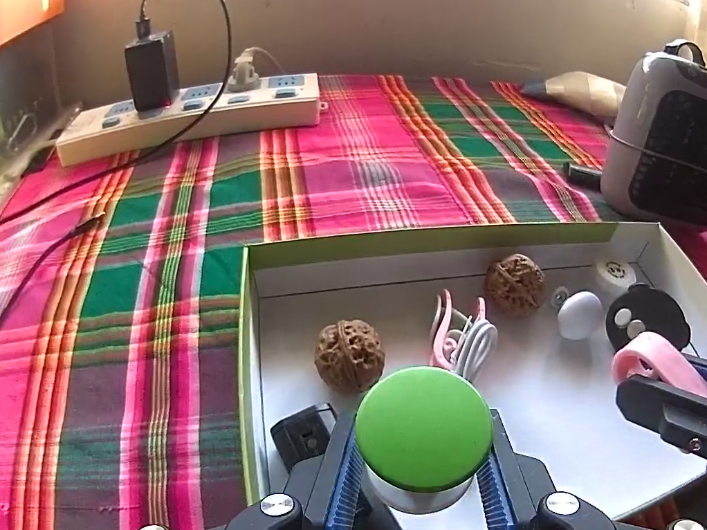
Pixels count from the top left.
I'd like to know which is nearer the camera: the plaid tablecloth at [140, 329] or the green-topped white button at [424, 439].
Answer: Pretty sure it's the green-topped white button.
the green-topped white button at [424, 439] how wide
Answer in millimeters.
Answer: I'd estimate 33 mm.
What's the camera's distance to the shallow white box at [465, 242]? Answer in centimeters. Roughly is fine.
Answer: 21 cm from the camera.
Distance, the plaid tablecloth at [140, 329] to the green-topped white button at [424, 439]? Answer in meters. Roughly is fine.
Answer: About 0.17 m.
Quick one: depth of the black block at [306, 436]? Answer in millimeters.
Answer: Maybe 141 mm.
